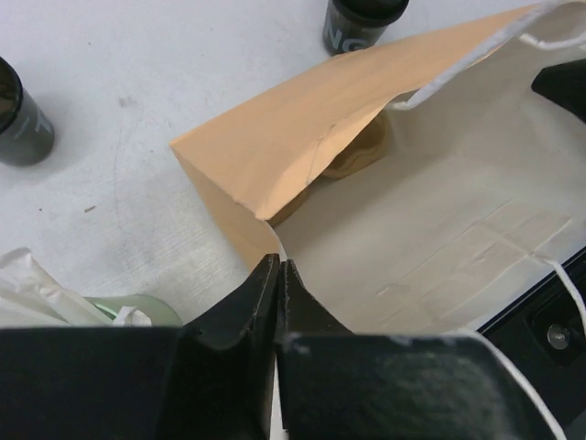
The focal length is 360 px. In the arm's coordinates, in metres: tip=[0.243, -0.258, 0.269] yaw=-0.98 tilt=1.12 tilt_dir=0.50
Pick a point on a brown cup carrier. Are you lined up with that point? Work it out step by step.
Brown cup carrier: pixel (367, 148)
Spot straight below the gripper: (250, 290)
Offset right in the image ≈ 0.111 m
Offset up in the image ≈ 0.142 m
Image right, in the arm's axes = (cos(yaw), sin(yaw)) = (cos(-0.98), sin(-0.98)) = (0.557, -0.830)
Image up, in the arm's axes = (-sin(yaw), cos(yaw)) = (0.830, 0.557)
Move = offset right · image right + offset up · image up = 0.111 · (0.557, -0.830) + 0.142 · (0.830, 0.557) = (0.180, -0.013) m
Goal = tip + move = (0.243, -0.258) + (0.180, -0.013) = (0.423, -0.271) m
Length of the move = √(0.180² + (-0.013)²) = 0.180 m
Lined up (within 0.02 m)? 0.180 ≥ 0.02, so no
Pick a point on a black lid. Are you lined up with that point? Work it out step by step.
Black lid: pixel (364, 17)
Spot straight below the gripper: (250, 290)
Offset right in the image ≈ 0.104 m
Offset up in the image ≈ 0.275 m
Image right, in the arm's axes = (cos(yaw), sin(yaw)) = (cos(-0.98), sin(-0.98)) = (0.557, -0.830)
Image up, in the arm's axes = (-sin(yaw), cos(yaw)) = (0.830, 0.557)
Move = offset right · image right + offset up · image up = 0.104 · (0.557, -0.830) + 0.275 · (0.830, 0.557) = (0.286, 0.067) m
Goal = tip + move = (0.243, -0.258) + (0.286, 0.067) = (0.529, -0.191) m
Length of the move = √(0.286² + 0.067²) = 0.294 m
Lined up (within 0.02 m)? 0.294 ≥ 0.02, so no
